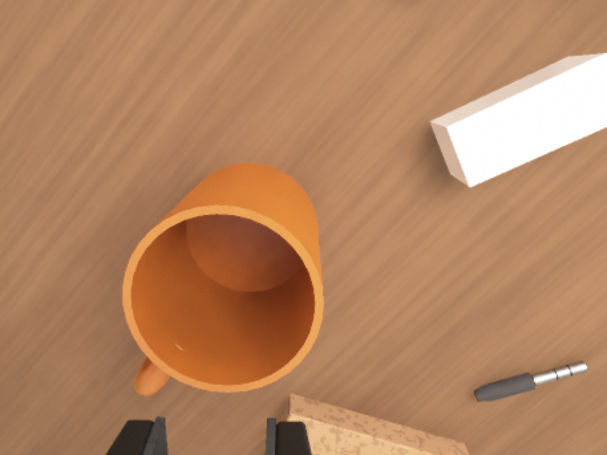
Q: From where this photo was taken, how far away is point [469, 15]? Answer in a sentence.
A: Relative to the camera, point [469, 15] sits at a depth of 10.5 inches.
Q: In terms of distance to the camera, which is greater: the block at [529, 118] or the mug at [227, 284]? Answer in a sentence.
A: For the block at [529, 118] versus the mug at [227, 284], the deeper object is the mug.
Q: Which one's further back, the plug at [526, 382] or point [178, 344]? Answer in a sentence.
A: In this photo, of the plug at [526, 382] and point [178, 344], the more distant one is the plug at [526, 382].
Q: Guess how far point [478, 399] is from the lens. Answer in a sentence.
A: Point [478, 399] sits 12.2 inches from the camera.
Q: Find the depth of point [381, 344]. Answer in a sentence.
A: The distance between the lens and point [381, 344] is 12.2 inches.
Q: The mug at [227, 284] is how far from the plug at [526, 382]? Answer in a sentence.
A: The real-world distance between the plug at [526, 382] and the mug at [227, 284] is approximately 6.8 inches.
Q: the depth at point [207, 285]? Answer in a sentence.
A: Along the camera's viewing axis, point [207, 285] is 11.2 inches out.
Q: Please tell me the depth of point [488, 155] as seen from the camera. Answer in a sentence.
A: Point [488, 155] sits 9.7 inches from the camera.
